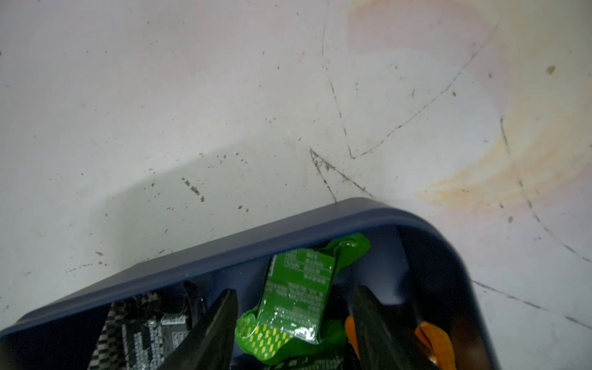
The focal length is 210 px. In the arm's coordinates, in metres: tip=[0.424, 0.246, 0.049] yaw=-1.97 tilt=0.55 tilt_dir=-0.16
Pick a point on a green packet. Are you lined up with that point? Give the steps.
Green packet: pixel (298, 298)
Going straight down, the gripper lands at: (296, 291)
Error right in the image ≈ 0.001 m
Error up in the image ≈ -0.003 m
Image right, in the arm's axes = (cos(yaw), sin(yaw)) = (cos(-1.97), sin(-1.97)) = (-0.389, -0.921)
Image up, in the arm's axes = (-sin(yaw), cos(yaw)) = (0.921, -0.389)
Move = error right * image right + error up * image up = 0.001 * (-0.389, -0.921) + (-0.003) * (0.921, -0.389) = (-0.003, 0.000) m
Goal = tip + move = (0.424, 0.246) + (-0.003, 0.000) = (0.421, 0.246) m
Distance to move = sqrt((-0.003)^2 + 0.000^2) = 0.003 m
Lined up (within 0.02 m)? 0.003 < 0.02, so yes
